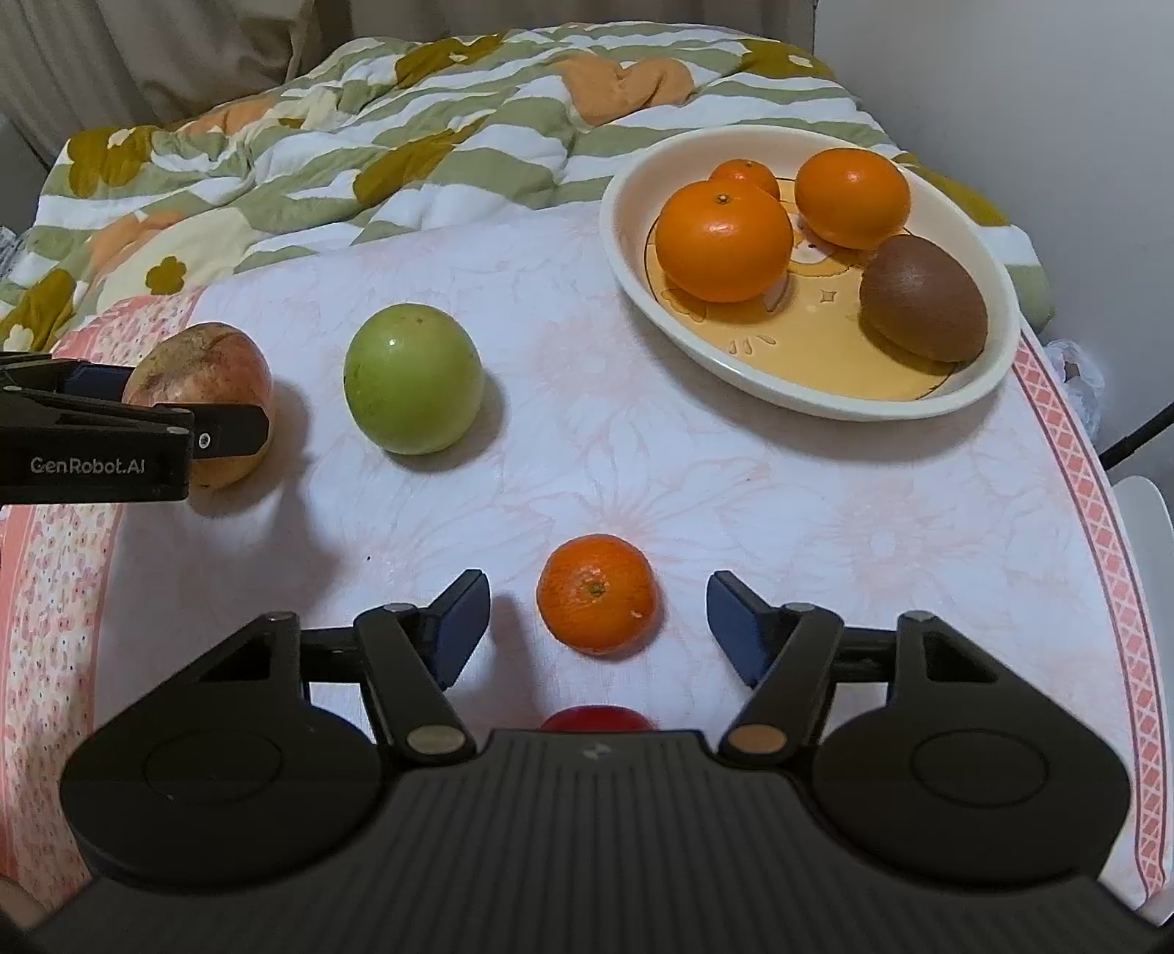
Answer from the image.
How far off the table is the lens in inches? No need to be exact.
Approx. 7 inches
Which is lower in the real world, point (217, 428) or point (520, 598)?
Point (520, 598)
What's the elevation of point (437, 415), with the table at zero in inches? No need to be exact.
Approx. 1 inch
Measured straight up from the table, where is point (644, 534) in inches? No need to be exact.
Approx. 0 inches
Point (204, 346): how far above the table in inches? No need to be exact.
Approx. 2 inches
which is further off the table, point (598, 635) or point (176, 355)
Point (176, 355)
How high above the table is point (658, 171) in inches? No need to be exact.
Approx. 1 inch
